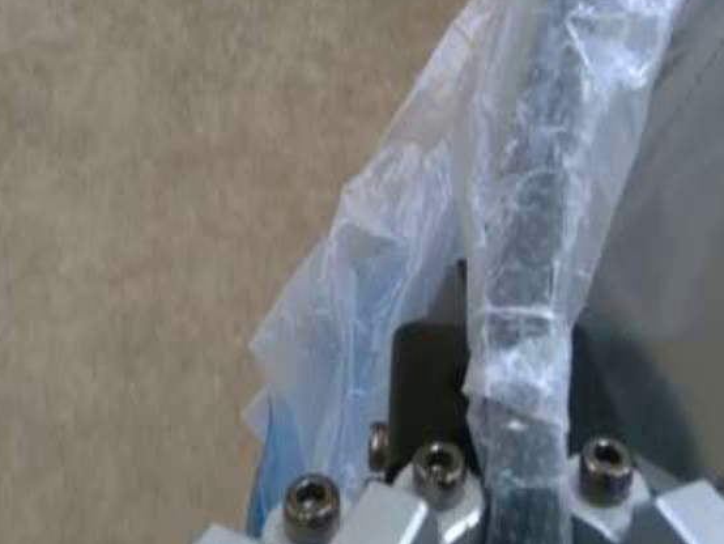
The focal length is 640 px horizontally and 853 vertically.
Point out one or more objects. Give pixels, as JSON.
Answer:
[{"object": "crinkled clear plastic bag", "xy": [580, 76]}]

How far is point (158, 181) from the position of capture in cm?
51.8

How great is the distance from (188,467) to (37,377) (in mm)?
117

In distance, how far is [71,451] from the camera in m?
0.441

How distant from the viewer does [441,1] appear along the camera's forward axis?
1.983ft

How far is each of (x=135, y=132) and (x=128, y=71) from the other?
49 millimetres

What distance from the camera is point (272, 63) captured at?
22.34 inches

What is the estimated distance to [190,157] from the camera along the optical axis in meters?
0.528

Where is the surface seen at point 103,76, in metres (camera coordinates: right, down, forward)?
(-0.209, -0.119, 0.553)

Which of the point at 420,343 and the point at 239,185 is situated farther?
the point at 239,185

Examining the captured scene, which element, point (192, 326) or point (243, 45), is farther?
point (243, 45)

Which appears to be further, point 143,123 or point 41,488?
point 143,123

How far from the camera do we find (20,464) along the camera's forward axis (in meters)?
0.436

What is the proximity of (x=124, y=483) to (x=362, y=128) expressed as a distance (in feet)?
0.901

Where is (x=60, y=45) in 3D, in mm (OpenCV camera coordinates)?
(-248, -141, 564)

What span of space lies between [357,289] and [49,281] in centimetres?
38.4

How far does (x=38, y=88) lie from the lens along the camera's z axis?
1.789 ft

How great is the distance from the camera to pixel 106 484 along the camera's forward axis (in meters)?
0.433
